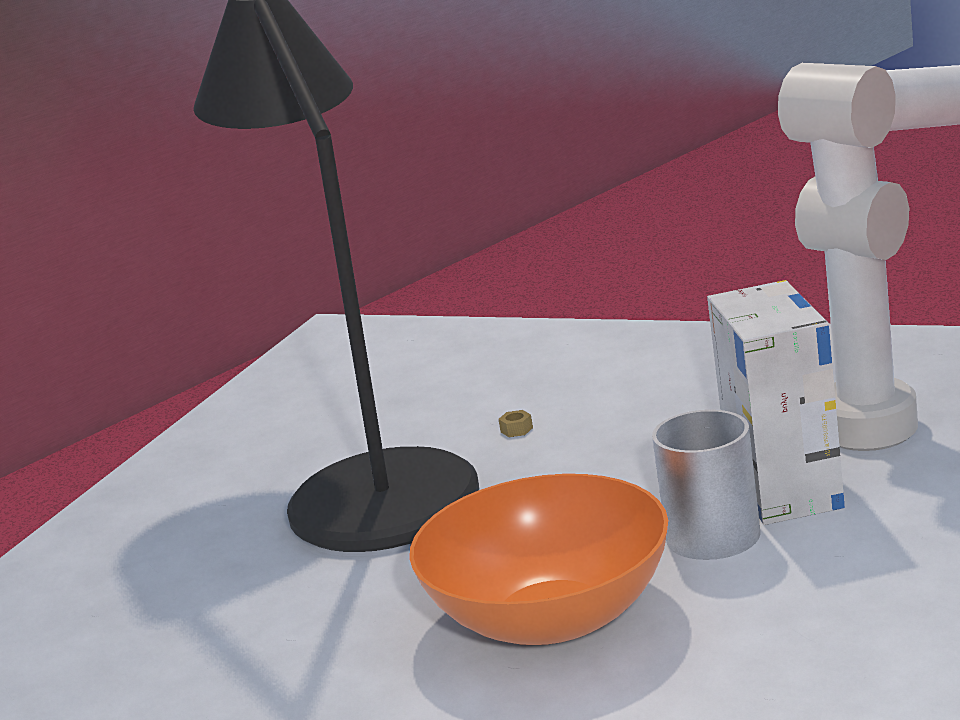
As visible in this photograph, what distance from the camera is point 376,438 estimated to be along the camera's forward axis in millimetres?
1352

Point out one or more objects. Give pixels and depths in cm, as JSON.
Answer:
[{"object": "box", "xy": [780, 396], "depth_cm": 122.4}, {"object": "mug", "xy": [707, 483], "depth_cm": 120.3}]

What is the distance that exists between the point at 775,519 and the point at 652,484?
0.413 ft

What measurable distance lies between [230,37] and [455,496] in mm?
413

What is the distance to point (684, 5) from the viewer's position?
5.179 meters

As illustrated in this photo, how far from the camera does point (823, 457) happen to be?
124.7 centimetres

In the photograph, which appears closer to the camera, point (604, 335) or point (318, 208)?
point (604, 335)

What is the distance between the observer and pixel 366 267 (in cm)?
445.2

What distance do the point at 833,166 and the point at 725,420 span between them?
21.2 cm

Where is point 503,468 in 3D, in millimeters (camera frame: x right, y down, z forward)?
(20, 93, 1424)

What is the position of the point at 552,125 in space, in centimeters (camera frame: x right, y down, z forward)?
(21.2, -68.6, 485.8)

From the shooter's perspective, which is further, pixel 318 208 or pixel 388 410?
pixel 318 208

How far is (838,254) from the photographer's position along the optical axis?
51.22 inches

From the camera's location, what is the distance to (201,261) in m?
4.078

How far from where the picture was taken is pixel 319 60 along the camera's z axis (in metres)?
1.357

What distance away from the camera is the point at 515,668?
113.6 cm

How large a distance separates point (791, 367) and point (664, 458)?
11.5cm

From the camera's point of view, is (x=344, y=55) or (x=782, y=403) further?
(x=344, y=55)
